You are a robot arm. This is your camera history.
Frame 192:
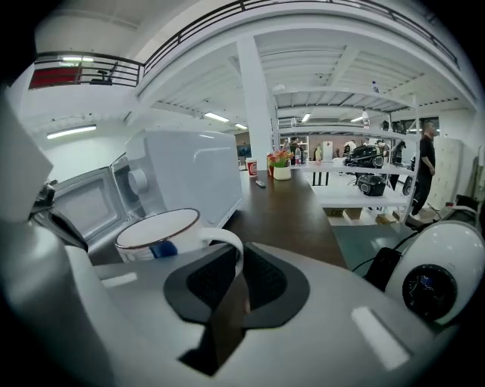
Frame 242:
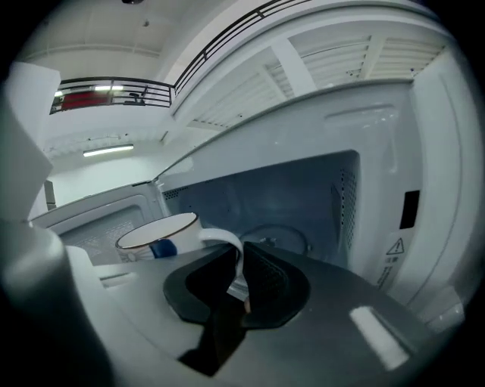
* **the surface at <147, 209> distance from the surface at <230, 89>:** 80 inches.
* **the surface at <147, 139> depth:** 100 inches.
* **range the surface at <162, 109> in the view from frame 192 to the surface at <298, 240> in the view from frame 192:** 138 inches.
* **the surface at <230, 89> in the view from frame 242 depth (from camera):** 55 inches.
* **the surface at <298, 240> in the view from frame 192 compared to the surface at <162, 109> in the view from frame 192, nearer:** The surface at <298, 240> in the view from frame 192.
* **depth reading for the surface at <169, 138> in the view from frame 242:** 104 inches.
